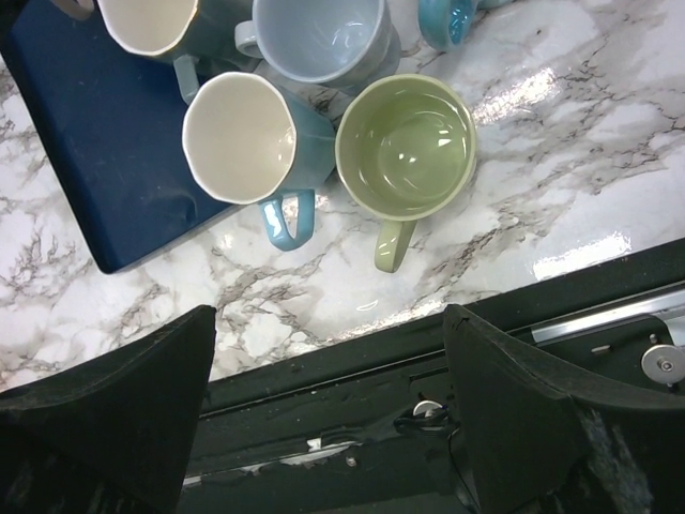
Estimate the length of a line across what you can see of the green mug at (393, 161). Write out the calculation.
Physical size ~ 8.6 cm
Edge pixels: (359, 204), (453, 91)
Apparent size = sqrt((453 - 359)**2 + (204 - 91)**2) = 147 px
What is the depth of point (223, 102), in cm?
27.5
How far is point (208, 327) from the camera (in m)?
0.142
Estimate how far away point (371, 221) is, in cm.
36.2
